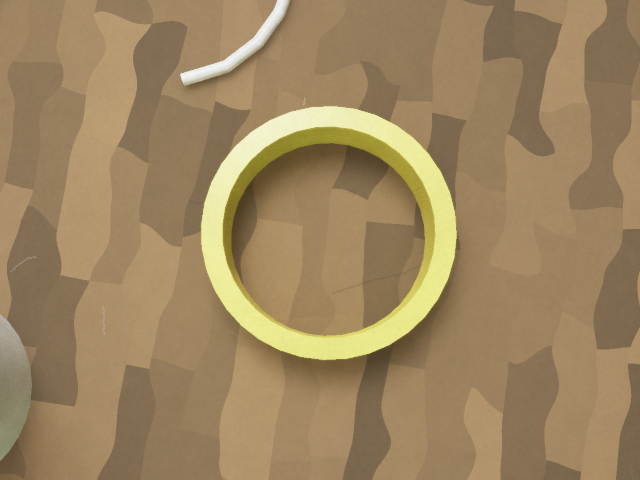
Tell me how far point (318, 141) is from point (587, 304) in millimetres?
122

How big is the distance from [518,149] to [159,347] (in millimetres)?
161

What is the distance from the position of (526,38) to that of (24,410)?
244mm

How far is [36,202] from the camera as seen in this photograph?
0.867 ft

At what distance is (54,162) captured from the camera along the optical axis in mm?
266

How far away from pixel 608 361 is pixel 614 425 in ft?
0.08

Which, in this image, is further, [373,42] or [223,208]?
[373,42]

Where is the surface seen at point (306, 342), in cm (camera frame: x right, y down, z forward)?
(-0.5, 3.6, 23.4)

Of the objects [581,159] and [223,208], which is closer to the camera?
[223,208]

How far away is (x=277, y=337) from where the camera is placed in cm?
23.4

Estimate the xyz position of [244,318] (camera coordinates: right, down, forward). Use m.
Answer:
(-0.027, 0.028, 0.235)

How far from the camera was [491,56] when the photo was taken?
270 mm

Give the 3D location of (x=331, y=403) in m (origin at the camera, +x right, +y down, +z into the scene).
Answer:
(0.004, 0.062, 0.255)

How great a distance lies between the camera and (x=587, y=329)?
0.848 feet

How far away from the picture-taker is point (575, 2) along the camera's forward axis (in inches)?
10.74

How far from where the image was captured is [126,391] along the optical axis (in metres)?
0.26

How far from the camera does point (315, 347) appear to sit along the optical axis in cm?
23.4

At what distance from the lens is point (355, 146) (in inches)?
10.43

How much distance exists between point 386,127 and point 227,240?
0.07m
